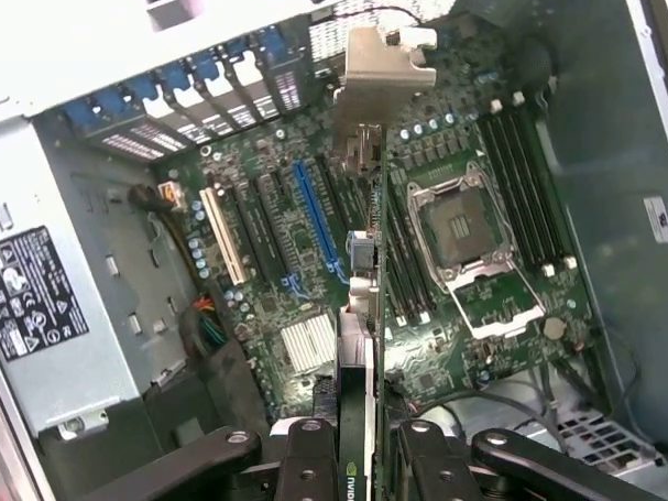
Prompt: What's the distance to the processor socket located at (464, 238) from the camera position?
Response: 38.0 cm

Prompt: Please identify which of the gpu located at (361, 354) and the motherboard located at (272, 264) is nearest the camera.
Response: the gpu

Prompt: Find the distance between the surface at (40, 145) and the processor socket located at (464, 238).
Response: 31.4 cm

Prompt: Tell me how far into the scene the surface at (245, 293) sits, measured from the camera.
Response: 38.4 cm

Prompt: The surface at (291, 60) and the surface at (337, 167): how much farther off is the second one?
Response: 10.9 cm

Prompt: What's the length of the vector from the gpu located at (361, 354) to the motherboard located at (272, 264)?
Response: 25.4 cm

